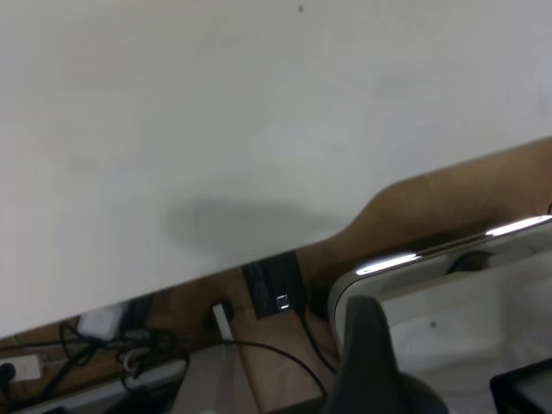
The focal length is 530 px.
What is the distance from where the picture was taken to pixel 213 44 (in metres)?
0.368

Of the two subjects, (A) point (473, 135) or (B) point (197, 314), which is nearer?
(A) point (473, 135)

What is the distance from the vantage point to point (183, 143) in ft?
1.214

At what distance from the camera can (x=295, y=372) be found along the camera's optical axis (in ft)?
4.046

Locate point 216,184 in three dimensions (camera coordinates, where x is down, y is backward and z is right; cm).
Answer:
(-2.1, -37.3, -4.6)

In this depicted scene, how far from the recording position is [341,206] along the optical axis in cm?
37.8

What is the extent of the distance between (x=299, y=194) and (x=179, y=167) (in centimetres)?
8.6

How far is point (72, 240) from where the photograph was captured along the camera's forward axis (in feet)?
1.212

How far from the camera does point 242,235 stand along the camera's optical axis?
0.375m

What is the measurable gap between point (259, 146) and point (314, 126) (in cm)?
4.2

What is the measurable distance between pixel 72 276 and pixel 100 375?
2.963 feet

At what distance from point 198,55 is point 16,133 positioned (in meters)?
0.135

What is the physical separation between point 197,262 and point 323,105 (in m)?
0.143

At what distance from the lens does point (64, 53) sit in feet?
1.190

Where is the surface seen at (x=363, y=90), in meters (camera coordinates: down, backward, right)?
(-0.087, -0.374, 0.058)

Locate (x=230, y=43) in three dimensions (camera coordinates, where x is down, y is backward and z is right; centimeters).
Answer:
(-11.8, -36.8, -3.5)

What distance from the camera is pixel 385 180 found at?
0.378m

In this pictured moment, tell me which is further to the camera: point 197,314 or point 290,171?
point 197,314

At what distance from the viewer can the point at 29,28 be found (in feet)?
1.182

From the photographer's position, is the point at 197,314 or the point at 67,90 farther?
the point at 197,314

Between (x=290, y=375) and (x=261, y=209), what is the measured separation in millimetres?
939
